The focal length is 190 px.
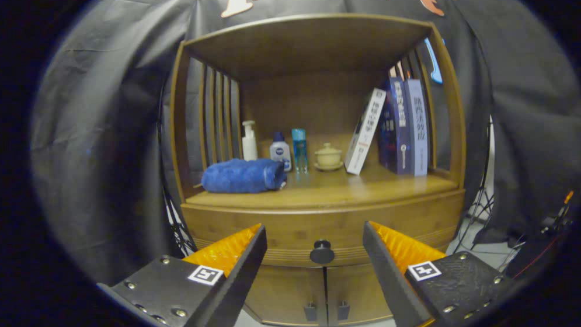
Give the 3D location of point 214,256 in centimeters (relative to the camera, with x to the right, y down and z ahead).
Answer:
(-4.8, 6.4, 9.5)

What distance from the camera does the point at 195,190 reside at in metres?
0.375

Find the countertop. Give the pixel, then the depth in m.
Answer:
(340, 186), 0.376 m

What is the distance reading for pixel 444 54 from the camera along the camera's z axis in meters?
0.212

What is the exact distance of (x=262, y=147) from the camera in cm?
66.6

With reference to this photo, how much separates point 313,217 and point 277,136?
36.0 centimetres

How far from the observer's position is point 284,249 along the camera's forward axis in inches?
11.87

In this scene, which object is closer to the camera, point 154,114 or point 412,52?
point 412,52

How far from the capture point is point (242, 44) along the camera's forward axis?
0.354m

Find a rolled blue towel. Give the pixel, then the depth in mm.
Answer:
[243, 176], 371 mm

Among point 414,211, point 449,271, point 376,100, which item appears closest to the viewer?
point 449,271

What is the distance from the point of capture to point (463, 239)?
2.327 ft

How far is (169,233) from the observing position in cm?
68.1

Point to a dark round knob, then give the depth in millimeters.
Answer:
(322, 252), 251 millimeters

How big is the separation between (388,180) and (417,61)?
346 mm

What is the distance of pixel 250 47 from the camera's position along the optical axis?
377 millimetres

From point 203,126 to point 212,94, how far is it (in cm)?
11.4

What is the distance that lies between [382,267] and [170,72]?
997 millimetres

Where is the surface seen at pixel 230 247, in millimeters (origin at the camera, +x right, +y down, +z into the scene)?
(-40, 63, 110)

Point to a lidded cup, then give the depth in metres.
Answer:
(329,157), 0.521 metres

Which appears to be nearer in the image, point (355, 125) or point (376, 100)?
point (376, 100)
